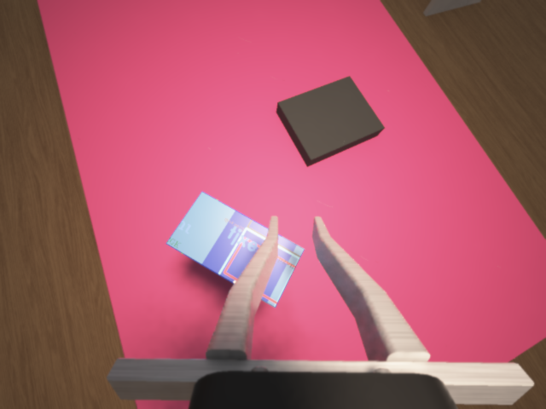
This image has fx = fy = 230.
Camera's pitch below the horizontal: 74°
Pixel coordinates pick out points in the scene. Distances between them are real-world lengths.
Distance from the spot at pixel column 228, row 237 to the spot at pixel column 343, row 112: 0.312 m
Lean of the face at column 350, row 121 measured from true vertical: 90°
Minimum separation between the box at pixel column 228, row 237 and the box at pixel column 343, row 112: 0.151 m
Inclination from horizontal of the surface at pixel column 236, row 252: 0°
